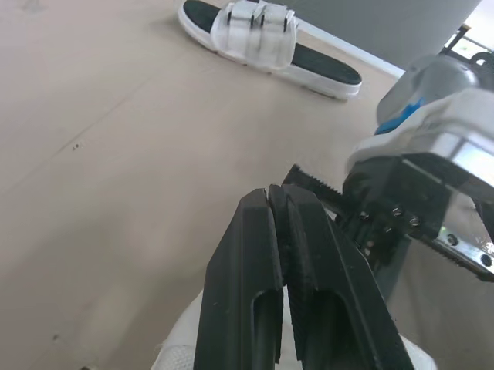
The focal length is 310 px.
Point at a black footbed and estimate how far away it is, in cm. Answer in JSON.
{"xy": [203, 13], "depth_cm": 38.1}
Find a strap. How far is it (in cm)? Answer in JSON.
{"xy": [255, 34], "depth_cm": 37.2}
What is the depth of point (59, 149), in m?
0.201
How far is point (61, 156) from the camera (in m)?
0.198
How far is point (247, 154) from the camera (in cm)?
26.9
